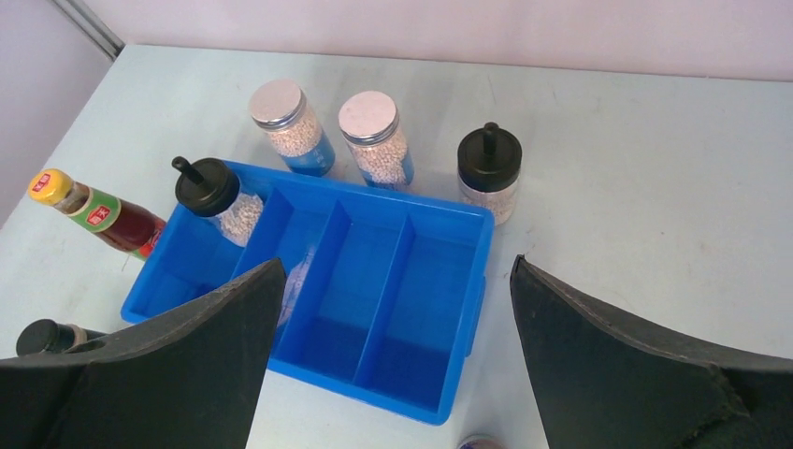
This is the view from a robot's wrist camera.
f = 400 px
L/R offset to the bottle at pixel (120, 222) from the tips?
a. left 0.288 metres
b. right 0.288 metres
=> a
L/R offset to the black lid at pixel (488, 152) from the tips?
a. right 0.085 metres
b. left 0.085 metres
=> a
L/R offset to the blue tray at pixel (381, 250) from the tips?
=> Left 0.020 metres.
how far away is the bottle at pixel (120, 222) from the camera in this shot
a. 0.210 metres
b. 0.106 metres
c. 0.415 metres
=> c
If we only count the gripper's forward direction, how far is the black lid at pixel (488, 152) from the fingertips?
a. 0.046 metres
b. 0.098 metres
c. 0.209 metres
d. 0.022 metres
=> c
